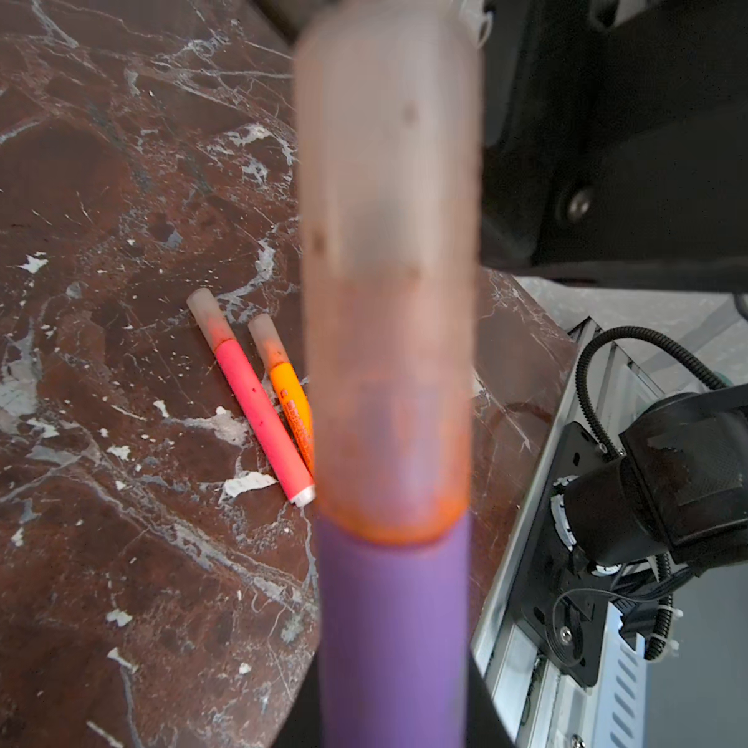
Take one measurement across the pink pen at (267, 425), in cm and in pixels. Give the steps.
Actual span ≈ 13.5 cm
Edges: (197, 290), (307, 503)
Span in pixels = √((307 − 197)² + (503 − 290)²) = 240 px
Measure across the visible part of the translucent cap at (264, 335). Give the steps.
Actual span ≈ 3.4 cm
Edges: (256, 316), (277, 364)
Span in pixels = √((277 − 256)² + (364 − 316)²) = 52 px
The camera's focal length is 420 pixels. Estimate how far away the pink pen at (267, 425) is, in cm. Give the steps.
Distance from the camera = focal length × actual span ÷ span in pixels = 420 × 13.5 ÷ 240 = 23.6 cm
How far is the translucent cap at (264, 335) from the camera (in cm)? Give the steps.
Distance from the camera = focal length × actual span ÷ span in pixels = 420 × 3.4 ÷ 52 = 27.5 cm
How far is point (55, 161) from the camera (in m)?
0.263
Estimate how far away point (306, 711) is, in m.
0.066
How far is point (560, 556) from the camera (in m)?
0.301
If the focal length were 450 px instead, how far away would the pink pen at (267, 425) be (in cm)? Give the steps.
Distance from the camera = focal length × actual span ÷ span in pixels = 450 × 13.5 ÷ 240 = 25.3 cm
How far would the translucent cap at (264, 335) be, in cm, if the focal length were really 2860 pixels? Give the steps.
Distance from the camera = focal length × actual span ÷ span in pixels = 2860 × 3.4 ÷ 52 = 187.0 cm
